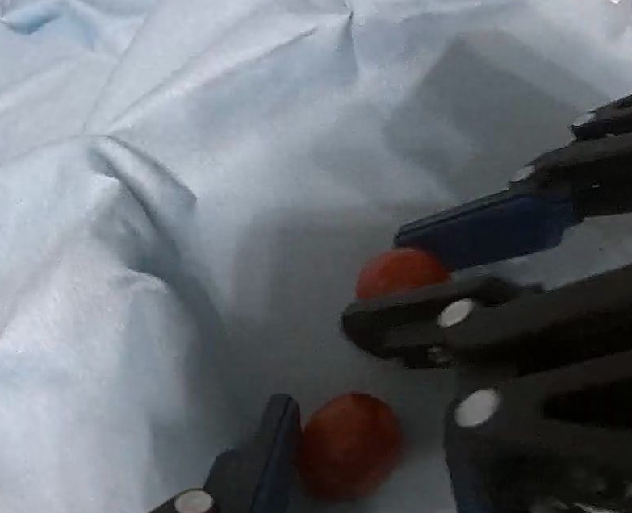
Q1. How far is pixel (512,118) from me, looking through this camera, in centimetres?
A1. around 17.9 cm

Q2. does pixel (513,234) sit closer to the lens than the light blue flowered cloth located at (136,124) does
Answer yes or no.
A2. yes

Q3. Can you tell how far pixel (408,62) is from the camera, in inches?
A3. around 7.6 in

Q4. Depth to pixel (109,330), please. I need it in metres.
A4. around 0.131 m

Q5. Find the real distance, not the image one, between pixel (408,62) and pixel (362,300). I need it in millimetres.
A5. around 117 mm

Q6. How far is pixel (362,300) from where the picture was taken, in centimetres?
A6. around 12.7 cm

